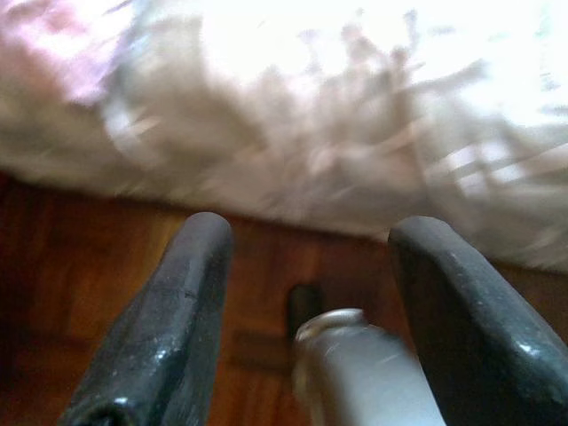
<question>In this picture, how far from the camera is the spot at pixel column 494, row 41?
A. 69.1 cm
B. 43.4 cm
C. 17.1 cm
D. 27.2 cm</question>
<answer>D</answer>
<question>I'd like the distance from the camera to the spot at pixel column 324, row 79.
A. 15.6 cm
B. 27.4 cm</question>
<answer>B</answer>
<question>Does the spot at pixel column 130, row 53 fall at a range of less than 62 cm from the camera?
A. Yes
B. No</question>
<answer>A</answer>
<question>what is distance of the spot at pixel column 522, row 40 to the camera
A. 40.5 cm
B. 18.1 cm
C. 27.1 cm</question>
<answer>C</answer>
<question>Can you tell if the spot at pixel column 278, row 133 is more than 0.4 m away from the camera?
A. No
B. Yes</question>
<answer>A</answer>
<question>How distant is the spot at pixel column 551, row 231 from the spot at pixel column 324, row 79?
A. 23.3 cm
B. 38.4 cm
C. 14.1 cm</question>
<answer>A</answer>
